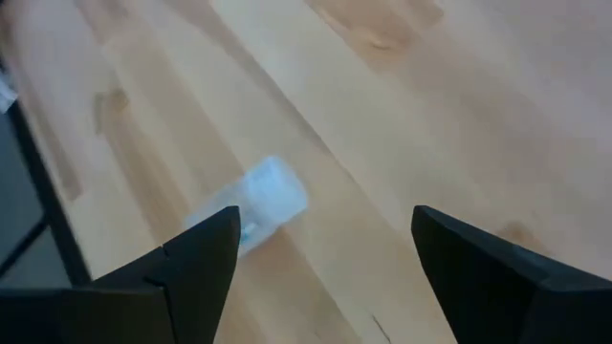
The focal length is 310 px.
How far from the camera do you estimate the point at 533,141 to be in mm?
129

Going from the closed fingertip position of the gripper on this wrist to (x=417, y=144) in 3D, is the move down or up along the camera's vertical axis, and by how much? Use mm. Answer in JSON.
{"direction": "up", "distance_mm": 30}

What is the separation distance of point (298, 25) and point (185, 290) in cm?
15.8

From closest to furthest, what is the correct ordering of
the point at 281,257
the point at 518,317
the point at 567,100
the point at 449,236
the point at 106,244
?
the point at 518,317, the point at 449,236, the point at 567,100, the point at 281,257, the point at 106,244

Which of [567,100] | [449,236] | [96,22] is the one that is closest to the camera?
[449,236]

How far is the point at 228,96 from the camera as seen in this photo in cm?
19.0

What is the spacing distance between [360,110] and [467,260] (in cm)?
9.6

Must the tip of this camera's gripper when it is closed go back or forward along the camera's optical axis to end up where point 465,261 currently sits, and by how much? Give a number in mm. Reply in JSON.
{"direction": "back", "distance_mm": 29}

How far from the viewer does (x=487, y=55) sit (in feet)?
0.458

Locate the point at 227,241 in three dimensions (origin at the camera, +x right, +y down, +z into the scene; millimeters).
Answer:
(-22, 20, 88)

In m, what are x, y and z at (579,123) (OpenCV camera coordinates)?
(0.111, -0.019, 0.124)

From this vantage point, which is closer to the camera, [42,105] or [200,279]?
[200,279]

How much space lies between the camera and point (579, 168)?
12.2cm

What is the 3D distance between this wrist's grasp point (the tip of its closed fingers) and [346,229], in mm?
46

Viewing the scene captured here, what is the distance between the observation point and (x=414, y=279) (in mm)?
138

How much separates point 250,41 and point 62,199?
187mm

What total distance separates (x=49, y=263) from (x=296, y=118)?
0.221 metres

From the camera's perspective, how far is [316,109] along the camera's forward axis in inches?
6.59

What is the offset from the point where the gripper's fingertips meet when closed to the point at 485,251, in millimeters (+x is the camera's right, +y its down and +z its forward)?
(33, 1, -36)

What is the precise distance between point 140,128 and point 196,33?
0.247 feet

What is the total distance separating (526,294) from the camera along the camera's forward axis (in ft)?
0.203

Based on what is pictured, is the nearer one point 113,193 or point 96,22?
point 113,193

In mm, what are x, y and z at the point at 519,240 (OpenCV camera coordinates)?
(89, 29, 126)

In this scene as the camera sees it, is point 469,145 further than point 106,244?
No

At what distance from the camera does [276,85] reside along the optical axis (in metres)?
0.178

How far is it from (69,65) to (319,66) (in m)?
0.220

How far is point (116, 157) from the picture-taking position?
218 mm
